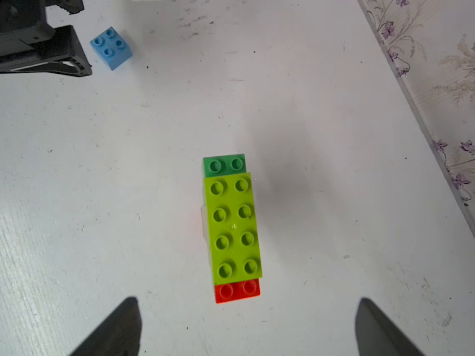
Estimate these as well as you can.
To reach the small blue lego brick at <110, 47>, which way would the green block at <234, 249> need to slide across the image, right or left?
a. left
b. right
a
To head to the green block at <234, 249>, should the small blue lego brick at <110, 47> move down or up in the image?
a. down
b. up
a
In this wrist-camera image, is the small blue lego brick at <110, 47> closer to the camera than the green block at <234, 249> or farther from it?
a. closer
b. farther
b
